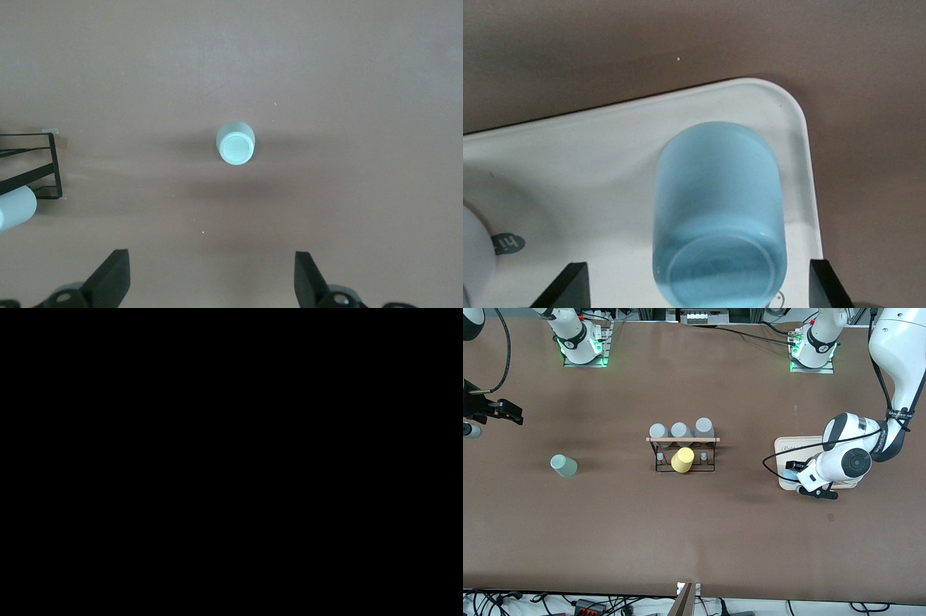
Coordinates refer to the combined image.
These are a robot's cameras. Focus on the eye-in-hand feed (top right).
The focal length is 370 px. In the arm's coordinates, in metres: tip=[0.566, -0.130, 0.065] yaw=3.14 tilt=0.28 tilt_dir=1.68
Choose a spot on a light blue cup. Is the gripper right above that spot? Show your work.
Light blue cup: at (719, 220)
Going straight down, the gripper lands at: (700, 267)
Gap right in the picture ~ 0.009 m
Gap up in the picture ~ 0.033 m
Picture right, in the arm's axes = (cos(yaw), sin(yaw)) = (cos(3.14), sin(3.14)) = (-1.000, 0.002)
Picture up, in the arm's axes = (-sin(yaw), cos(yaw)) = (-0.002, -1.000)
Move = gap right * picture right + gap up * picture up = 0.009 * (-1.000, 0.002) + 0.033 * (-0.002, -1.000) = (-0.009, -0.033) m
Goal = tip + move = (0.566, -0.130) + (-0.009, -0.033) = (0.557, -0.163) m
Length of the move = sqrt((-0.009)**2 + (-0.033)**2) = 0.034 m
Lined up (within 0.02 m)? 0.034 >= 0.02, so no
